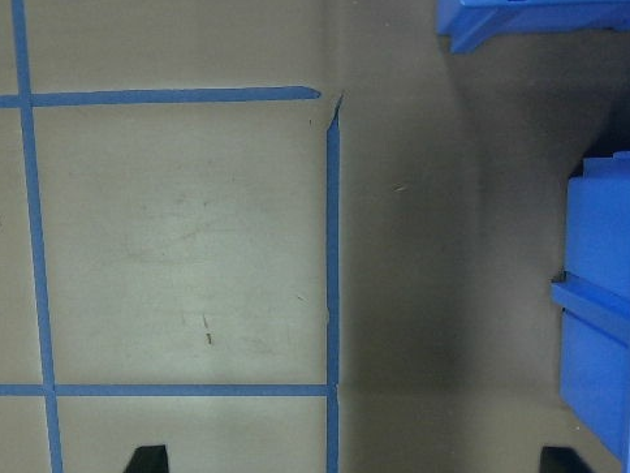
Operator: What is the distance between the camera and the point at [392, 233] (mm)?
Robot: 482 millimeters
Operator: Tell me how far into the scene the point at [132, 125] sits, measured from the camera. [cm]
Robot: 47.7 centimeters
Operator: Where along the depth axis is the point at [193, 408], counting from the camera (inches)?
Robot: 19.8 inches
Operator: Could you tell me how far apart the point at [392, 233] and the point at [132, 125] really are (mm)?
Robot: 224 millimeters
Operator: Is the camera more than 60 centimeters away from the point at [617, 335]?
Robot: No
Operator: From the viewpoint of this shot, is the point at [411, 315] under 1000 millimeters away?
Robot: Yes
